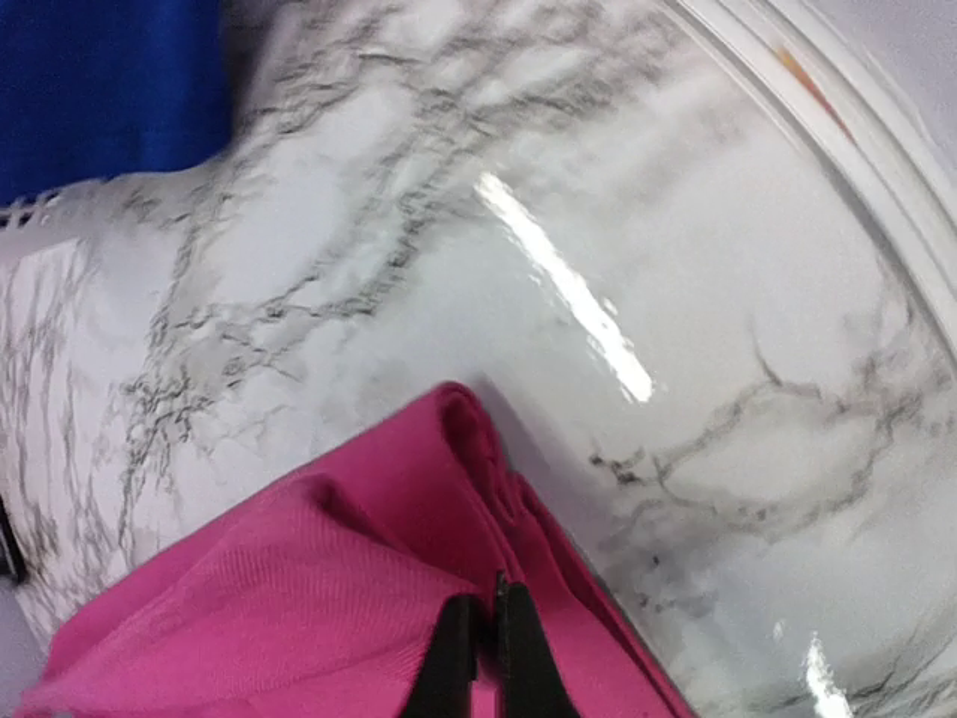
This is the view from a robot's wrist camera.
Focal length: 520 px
1. Where is the royal blue garment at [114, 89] relative to my fingertips, in my own frame in centimetres? Format: JSON Count right and down and forward as positive.
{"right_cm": -12.7, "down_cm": -11.3, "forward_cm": 10.4}
